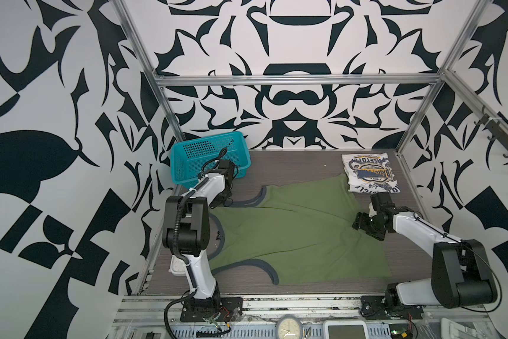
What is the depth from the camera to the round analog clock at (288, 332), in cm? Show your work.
Real size ≈ 8.4 cm
Edge pixels: (274, 332), (302, 332)
Apparent size = 302 - 274 = 28 px
Focal length ≈ 220 px
Distance from the camera = focal length · real size / apparent size = 220 · 8.4 / 28 = 66.0 cm
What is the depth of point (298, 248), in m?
0.883
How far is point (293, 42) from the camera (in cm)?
85.8
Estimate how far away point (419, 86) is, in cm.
101.1
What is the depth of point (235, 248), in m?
0.881
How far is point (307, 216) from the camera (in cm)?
97.1
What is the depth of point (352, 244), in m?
0.890
